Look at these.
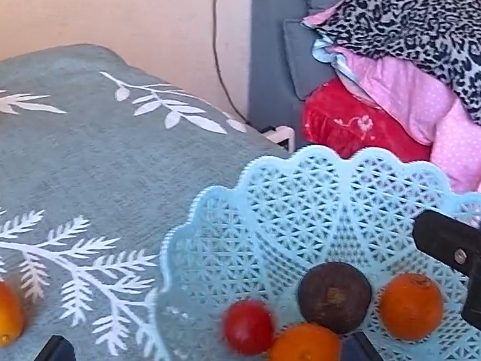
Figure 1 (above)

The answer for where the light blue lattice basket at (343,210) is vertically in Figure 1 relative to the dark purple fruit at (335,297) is up.
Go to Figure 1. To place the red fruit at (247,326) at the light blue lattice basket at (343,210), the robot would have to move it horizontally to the right in the image.
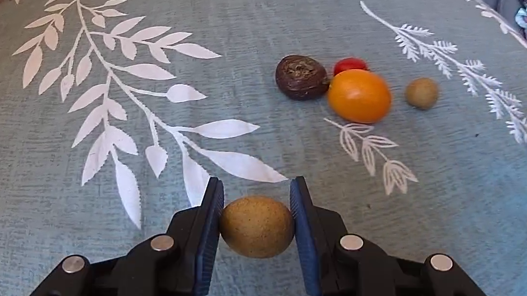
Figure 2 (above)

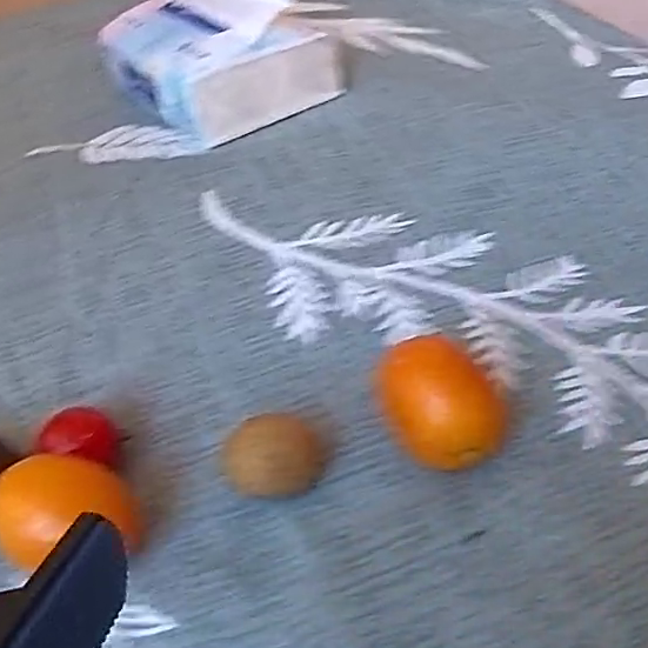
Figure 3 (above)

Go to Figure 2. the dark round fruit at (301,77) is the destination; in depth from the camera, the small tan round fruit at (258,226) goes farther
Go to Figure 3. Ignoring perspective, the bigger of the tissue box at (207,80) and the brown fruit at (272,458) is the tissue box.
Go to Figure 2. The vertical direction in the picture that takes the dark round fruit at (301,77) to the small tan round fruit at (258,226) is down.
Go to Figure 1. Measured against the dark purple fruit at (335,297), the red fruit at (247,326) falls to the left in the image.
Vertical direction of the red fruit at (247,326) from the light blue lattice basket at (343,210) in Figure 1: down
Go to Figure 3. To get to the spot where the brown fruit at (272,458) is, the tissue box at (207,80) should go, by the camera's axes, 6.0 cm to the right, 15.7 cm down and 13.6 cm back.
